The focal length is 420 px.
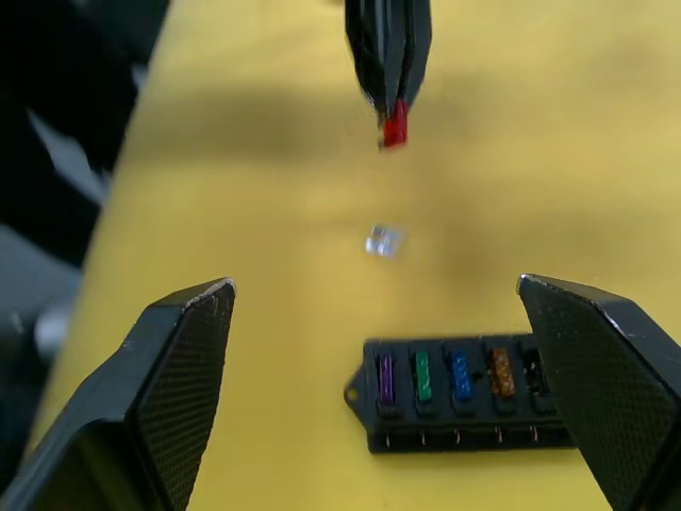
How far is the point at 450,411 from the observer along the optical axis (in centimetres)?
16.7

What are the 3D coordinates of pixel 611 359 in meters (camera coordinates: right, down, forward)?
(0.046, 0.018, 0.069)

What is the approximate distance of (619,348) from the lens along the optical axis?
0.07m

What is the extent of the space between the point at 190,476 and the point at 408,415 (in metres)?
0.11

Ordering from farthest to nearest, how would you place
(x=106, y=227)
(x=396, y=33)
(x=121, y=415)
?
(x=106, y=227) → (x=396, y=33) → (x=121, y=415)

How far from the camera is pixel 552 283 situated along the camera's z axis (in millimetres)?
92

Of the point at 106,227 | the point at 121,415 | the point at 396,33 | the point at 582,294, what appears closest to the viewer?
the point at 121,415

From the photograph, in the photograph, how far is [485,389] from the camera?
17.0 centimetres

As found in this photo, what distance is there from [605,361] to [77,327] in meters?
0.25

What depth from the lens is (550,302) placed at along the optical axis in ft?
0.30

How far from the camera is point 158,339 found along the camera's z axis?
0.221ft

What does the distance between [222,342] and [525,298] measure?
0.07 metres

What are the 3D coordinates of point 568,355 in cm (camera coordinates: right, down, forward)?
(4.6, 2.1, 8.3)

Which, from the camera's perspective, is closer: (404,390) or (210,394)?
(210,394)

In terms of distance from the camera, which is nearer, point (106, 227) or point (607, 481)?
point (607, 481)

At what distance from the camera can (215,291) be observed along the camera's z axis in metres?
0.09

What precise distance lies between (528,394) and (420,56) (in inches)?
5.74

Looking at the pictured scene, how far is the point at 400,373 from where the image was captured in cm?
18.0

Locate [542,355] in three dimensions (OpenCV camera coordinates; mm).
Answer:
(47, 24, 96)

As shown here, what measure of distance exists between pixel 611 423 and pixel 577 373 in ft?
0.04

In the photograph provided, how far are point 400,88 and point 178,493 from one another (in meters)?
0.16

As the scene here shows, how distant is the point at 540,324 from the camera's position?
9.7 cm
